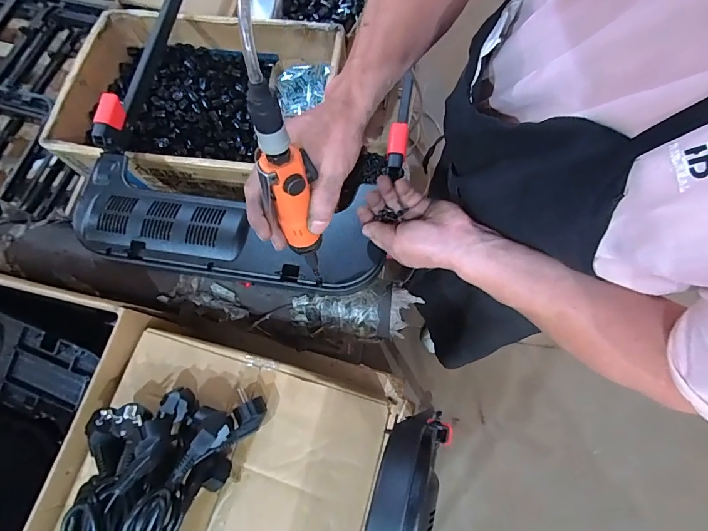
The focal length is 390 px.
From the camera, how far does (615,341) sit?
36.9cm

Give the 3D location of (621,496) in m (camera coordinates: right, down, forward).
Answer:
(0.847, 0.732, 1.231)

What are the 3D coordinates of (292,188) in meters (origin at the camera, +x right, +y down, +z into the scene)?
(-0.054, -0.067, 0.341)

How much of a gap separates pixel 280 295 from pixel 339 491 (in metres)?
0.273

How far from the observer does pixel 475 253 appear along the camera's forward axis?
429mm

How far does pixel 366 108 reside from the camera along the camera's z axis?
376 millimetres

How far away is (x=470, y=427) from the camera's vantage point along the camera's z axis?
1.327m

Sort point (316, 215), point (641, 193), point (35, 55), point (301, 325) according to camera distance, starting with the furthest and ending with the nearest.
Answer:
point (35, 55), point (301, 325), point (316, 215), point (641, 193)

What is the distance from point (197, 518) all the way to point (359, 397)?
23.5cm

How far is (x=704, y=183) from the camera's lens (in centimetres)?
21.5

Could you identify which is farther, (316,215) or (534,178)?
(316,215)

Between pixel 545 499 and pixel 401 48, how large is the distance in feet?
4.647

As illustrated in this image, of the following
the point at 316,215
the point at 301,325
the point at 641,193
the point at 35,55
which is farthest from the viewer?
the point at 35,55

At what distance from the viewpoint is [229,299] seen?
1.940 feet

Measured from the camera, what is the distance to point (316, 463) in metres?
0.461

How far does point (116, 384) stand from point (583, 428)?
1379 mm

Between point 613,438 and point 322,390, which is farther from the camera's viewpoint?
point 613,438

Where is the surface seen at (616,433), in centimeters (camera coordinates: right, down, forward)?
(84.8, 54.1, 125.6)

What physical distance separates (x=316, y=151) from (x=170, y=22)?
686 millimetres

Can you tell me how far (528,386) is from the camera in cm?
133.5

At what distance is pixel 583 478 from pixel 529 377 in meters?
0.342

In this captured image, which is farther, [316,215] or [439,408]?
[439,408]

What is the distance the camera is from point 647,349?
1.164 feet
